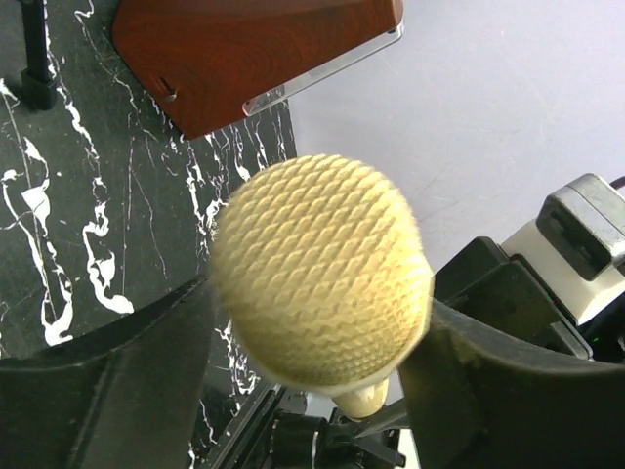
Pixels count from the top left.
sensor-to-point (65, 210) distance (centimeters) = 23.4
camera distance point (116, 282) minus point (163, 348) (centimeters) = 17.4
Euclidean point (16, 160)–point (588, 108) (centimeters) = 61.3
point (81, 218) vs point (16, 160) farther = point (81, 218)
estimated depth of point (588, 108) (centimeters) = 49.2
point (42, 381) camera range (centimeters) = 5.0
